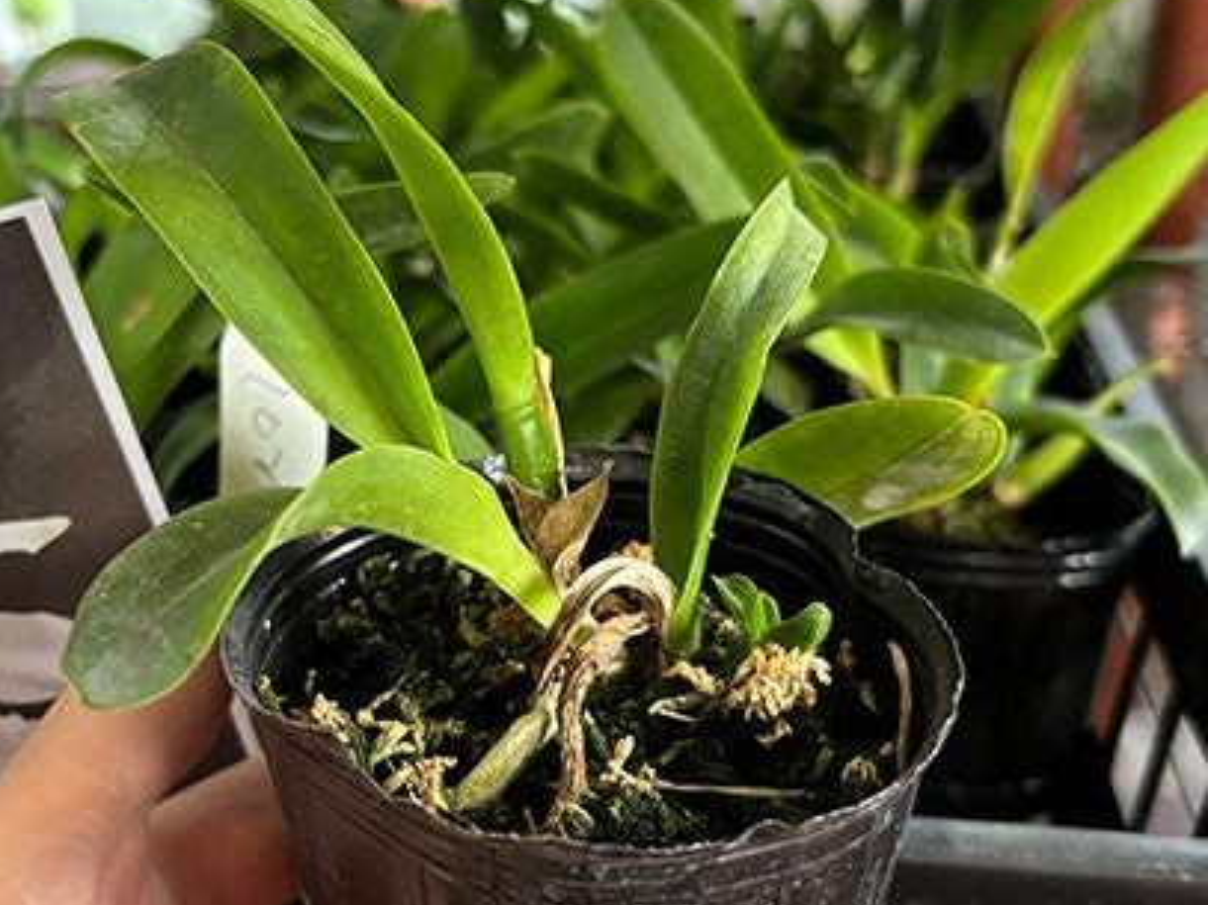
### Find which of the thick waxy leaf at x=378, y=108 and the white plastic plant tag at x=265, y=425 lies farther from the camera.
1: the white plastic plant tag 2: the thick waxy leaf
1: the white plastic plant tag

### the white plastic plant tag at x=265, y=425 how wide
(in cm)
1.3 cm.

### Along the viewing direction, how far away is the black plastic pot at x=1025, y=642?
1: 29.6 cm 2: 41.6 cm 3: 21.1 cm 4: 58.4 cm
2: 41.6 cm

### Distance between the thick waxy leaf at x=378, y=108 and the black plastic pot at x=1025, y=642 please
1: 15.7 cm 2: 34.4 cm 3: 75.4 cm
1: 15.7 cm

